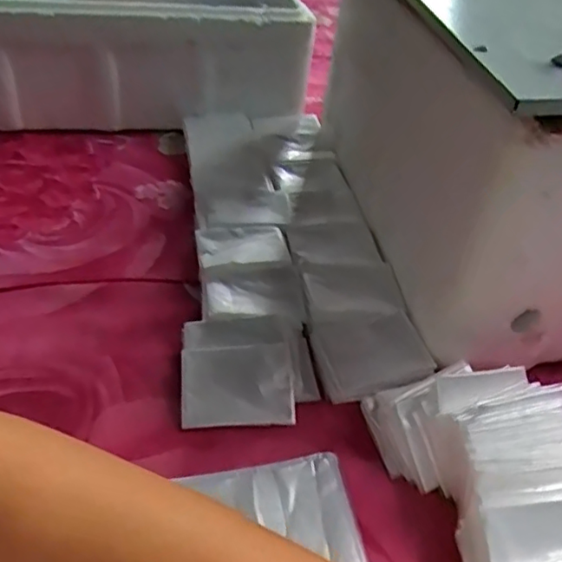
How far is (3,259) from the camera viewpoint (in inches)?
22.56

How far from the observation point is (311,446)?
439 millimetres

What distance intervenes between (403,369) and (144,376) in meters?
0.206

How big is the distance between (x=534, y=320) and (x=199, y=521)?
0.317 meters

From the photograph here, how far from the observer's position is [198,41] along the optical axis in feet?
2.326

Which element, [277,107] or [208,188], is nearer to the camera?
[208,188]

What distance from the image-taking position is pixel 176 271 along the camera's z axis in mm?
571

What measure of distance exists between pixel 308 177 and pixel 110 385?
0.334 meters

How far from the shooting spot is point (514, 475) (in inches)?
14.77

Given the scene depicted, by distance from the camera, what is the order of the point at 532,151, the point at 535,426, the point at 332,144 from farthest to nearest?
the point at 332,144 > the point at 535,426 > the point at 532,151

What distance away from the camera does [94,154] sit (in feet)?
2.428

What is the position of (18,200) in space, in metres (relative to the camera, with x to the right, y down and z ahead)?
(-0.282, -0.086, 0.640)

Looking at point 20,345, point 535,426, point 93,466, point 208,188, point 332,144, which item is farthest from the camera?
point 332,144

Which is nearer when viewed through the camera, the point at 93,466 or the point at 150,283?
the point at 93,466

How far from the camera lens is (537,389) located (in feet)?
1.429

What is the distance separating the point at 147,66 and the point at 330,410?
0.498 m

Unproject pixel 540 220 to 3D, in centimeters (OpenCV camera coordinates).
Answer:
(17.3, -4.0, 39.7)

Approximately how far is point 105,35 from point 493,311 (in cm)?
52.1

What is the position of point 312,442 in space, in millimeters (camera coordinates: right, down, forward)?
(23, 120, 441)

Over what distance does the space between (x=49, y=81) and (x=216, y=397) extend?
62.7 centimetres

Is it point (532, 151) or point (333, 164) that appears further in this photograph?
point (333, 164)

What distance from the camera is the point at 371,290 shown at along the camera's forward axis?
0.534m

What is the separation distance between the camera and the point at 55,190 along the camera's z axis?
0.648 m
